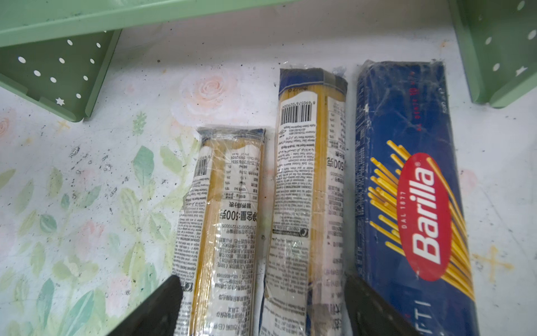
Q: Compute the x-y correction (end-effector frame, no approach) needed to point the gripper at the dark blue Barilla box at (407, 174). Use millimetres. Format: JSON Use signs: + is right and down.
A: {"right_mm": 110, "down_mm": -26}
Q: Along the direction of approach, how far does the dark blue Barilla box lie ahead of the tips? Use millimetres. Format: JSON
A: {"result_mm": 65}
